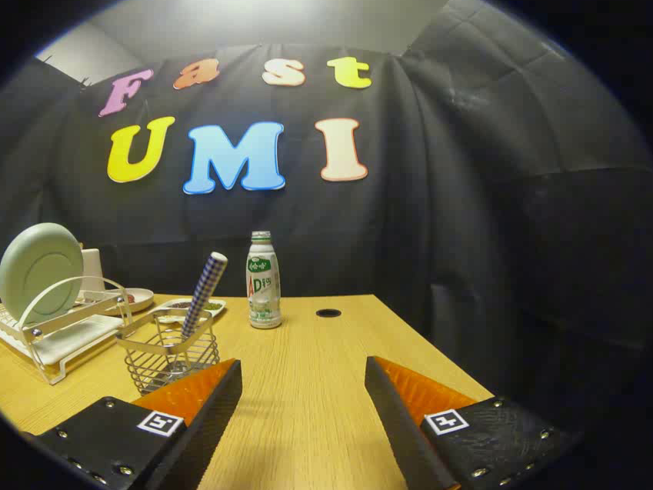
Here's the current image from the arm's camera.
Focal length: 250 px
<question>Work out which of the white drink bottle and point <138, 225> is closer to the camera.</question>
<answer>white drink bottle</answer>
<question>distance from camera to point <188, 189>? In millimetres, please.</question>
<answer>767</answer>
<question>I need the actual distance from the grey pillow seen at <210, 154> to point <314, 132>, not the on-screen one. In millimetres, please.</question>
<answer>grey pillow not visible</answer>
